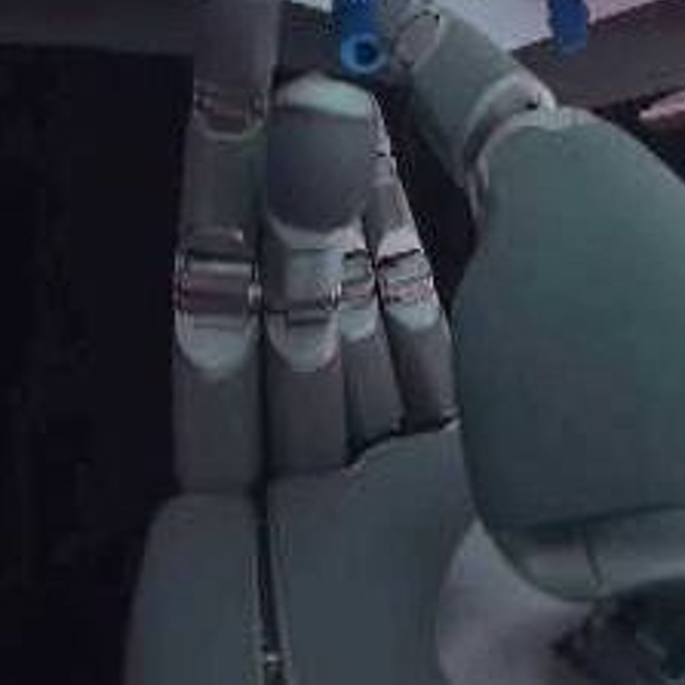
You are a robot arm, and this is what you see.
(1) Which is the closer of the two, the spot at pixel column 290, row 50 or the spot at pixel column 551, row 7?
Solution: Between the spot at pixel column 290, row 50 and the spot at pixel column 551, row 7, the lens is nearest to the spot at pixel column 551, row 7.
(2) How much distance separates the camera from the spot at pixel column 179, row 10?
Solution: Along the camera's viewing axis, the spot at pixel column 179, row 10 is 136 mm out.
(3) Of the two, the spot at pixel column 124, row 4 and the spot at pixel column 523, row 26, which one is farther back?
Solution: Of the spot at pixel column 124, row 4 and the spot at pixel column 523, row 26, the one farther from the camera is the spot at pixel column 523, row 26.
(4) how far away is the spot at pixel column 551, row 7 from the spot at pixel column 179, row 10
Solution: As the crow flies, the spot at pixel column 179, row 10 to the spot at pixel column 551, row 7 is 163 mm.
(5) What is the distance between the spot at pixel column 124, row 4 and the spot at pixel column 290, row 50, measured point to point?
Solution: Going straight from the spot at pixel column 124, row 4 to the spot at pixel column 290, row 50 covers 93 mm.
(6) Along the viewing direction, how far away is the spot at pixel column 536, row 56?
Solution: The depth of the spot at pixel column 536, row 56 is 233 mm.
